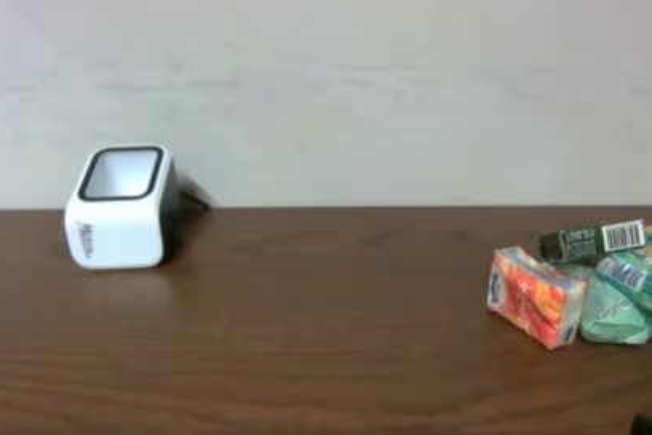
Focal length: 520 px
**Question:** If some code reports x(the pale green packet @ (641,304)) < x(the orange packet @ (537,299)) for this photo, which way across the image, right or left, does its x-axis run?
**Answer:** left

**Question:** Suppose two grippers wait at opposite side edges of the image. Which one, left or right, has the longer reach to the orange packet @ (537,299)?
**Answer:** left

